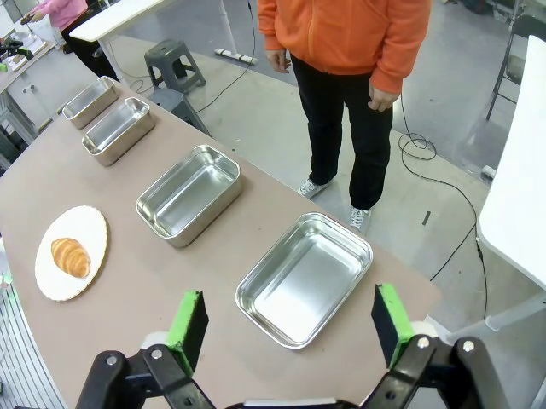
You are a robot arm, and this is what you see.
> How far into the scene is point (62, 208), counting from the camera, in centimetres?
63.8cm.
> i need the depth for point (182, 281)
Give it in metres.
0.497m.
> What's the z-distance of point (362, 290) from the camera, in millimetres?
444mm.
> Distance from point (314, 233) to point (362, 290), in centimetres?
11.9cm.
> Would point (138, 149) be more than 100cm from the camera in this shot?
No.
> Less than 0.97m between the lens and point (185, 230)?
Yes.
